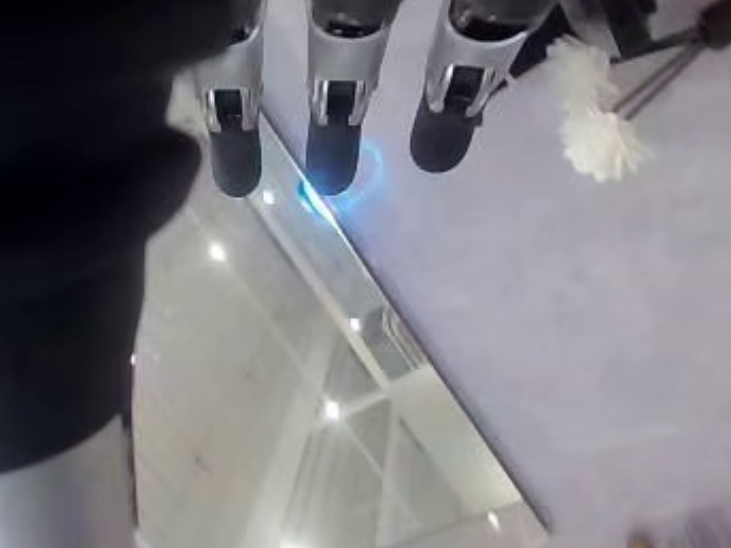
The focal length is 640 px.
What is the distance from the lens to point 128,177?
0.192ft

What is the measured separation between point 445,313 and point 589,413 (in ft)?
0.40

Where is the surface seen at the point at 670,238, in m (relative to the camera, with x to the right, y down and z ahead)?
(0.179, -0.019, 0.438)

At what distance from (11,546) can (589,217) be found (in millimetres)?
421

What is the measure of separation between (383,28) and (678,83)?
28.6cm

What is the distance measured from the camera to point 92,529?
0.06 meters

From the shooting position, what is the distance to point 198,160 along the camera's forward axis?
0.224 feet

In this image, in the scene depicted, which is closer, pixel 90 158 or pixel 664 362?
pixel 90 158

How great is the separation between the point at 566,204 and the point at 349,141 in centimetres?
26.0

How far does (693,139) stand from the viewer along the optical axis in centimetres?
41.3

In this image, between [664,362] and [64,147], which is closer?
[64,147]

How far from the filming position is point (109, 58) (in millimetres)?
55

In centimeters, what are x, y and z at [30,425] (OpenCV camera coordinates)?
(-3.2, 1.4, 5.6)

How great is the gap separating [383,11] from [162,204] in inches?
3.68

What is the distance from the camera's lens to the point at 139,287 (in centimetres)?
6.6

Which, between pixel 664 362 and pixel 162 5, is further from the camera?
pixel 664 362

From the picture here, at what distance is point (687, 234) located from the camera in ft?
1.43

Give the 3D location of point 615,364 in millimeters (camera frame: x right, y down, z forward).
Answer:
(163, 63, 470)

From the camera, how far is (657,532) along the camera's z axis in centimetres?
50.9

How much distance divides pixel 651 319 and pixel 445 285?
0.421ft

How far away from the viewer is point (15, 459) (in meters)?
0.06
